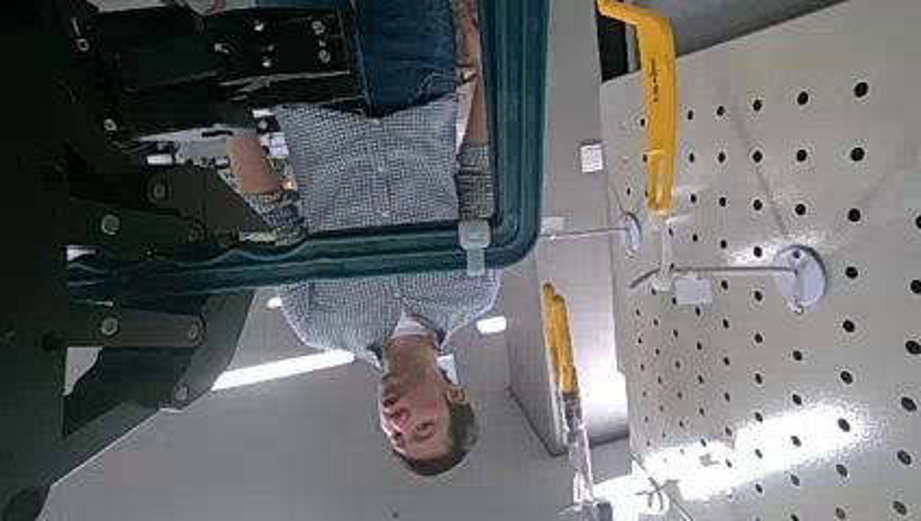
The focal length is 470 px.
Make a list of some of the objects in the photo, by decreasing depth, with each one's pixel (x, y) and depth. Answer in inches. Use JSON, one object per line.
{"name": "white metal pegboard hook", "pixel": [628, 229], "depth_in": 16.7}
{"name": "white metal pegboard hook", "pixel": [798, 272], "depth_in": 10.1}
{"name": "white perforated pegboard", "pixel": [804, 131], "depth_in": 9.5}

